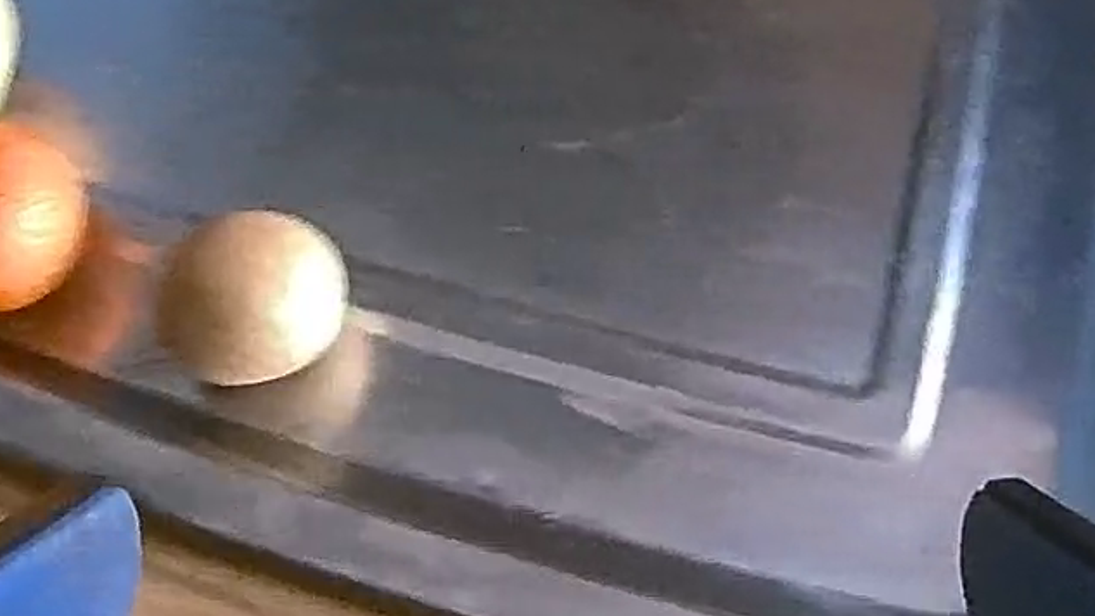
1. If you had to point to where the brown kiwi at pixel (255, 298) isn't, would you point right or left of centre?
right
2. If the camera pans left, will the brown kiwi at pixel (255, 298) drift toward the middle of the frame?
yes
